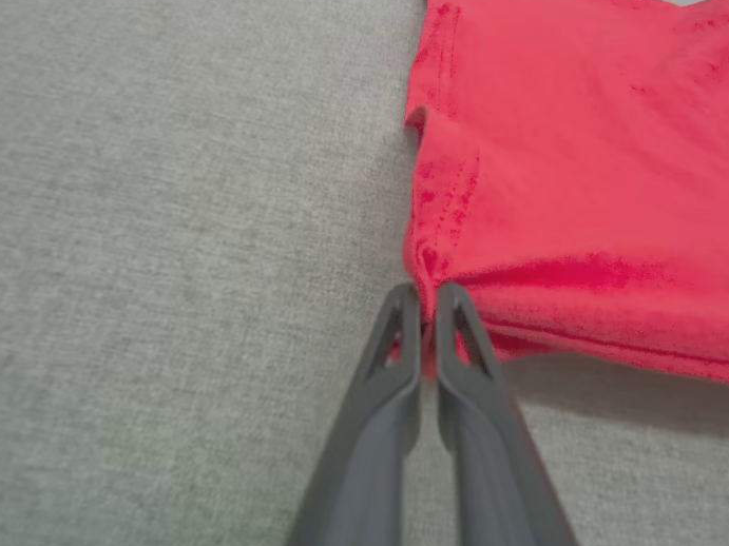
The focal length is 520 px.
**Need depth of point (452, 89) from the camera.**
~204 mm

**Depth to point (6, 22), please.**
~197 mm

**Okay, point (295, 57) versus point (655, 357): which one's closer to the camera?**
point (655, 357)

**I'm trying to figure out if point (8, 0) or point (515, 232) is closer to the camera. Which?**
point (515, 232)

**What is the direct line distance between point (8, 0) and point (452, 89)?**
~170 mm

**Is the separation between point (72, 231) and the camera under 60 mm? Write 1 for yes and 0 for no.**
0

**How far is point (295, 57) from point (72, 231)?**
~107 mm

